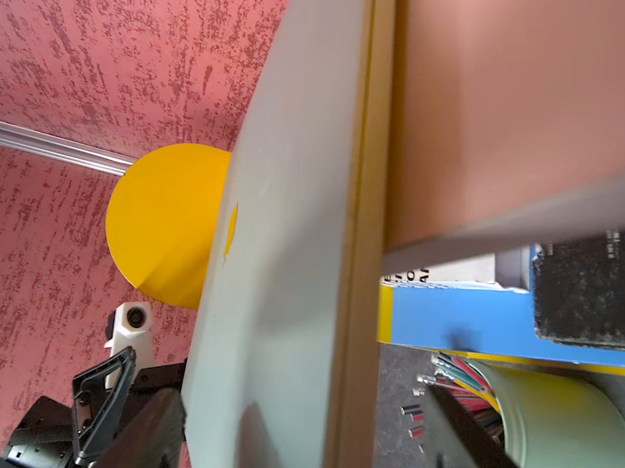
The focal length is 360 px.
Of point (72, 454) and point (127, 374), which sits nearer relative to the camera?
point (127, 374)

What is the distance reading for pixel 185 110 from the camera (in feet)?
1.69

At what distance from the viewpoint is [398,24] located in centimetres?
7.9

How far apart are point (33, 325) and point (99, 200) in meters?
0.24

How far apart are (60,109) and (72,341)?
0.39 metres

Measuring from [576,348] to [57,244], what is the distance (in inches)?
31.20

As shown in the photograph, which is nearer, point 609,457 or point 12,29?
point 609,457

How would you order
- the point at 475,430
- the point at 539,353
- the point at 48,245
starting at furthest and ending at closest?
the point at 48,245 > the point at 539,353 > the point at 475,430

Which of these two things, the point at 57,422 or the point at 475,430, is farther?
the point at 57,422

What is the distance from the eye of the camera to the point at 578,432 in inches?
14.13

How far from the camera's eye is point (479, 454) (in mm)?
76

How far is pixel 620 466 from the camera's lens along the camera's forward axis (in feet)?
1.22

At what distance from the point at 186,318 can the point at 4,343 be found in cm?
30.5

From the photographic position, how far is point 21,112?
0.60 m

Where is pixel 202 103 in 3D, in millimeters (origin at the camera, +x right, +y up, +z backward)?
(-157, 174, -493)

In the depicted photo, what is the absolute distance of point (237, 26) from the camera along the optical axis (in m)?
0.35

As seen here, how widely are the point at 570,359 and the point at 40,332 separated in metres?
0.78

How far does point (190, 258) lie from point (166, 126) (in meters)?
0.25

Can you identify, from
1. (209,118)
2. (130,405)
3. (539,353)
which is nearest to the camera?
(539,353)

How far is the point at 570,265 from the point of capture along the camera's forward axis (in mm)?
289

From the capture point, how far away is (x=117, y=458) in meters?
0.07

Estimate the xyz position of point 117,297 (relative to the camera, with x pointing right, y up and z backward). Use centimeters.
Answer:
(-38.2, -11.4, -69.7)

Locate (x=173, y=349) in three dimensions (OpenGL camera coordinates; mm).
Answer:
(-277, -210, -719)
